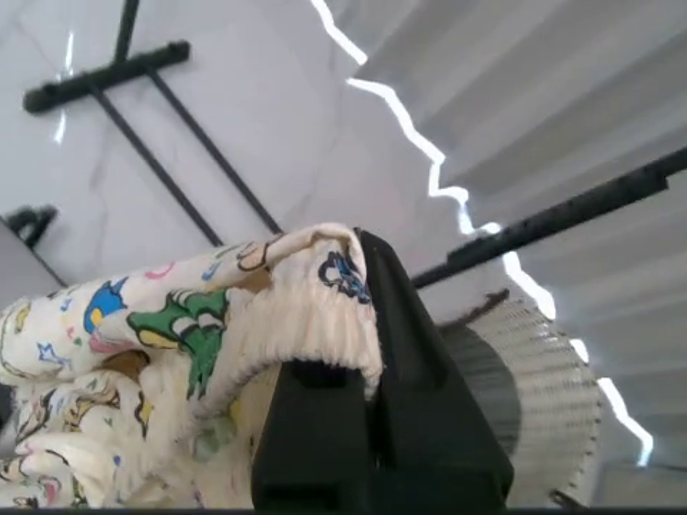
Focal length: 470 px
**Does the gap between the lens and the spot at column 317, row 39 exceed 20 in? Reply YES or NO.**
YES

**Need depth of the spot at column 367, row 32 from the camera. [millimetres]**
1429 mm

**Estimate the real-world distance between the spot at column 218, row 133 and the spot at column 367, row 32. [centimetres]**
63.8 cm

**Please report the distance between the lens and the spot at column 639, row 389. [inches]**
61.6 in

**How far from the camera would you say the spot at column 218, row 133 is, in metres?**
1.100 m

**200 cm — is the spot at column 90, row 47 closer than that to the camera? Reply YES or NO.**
YES

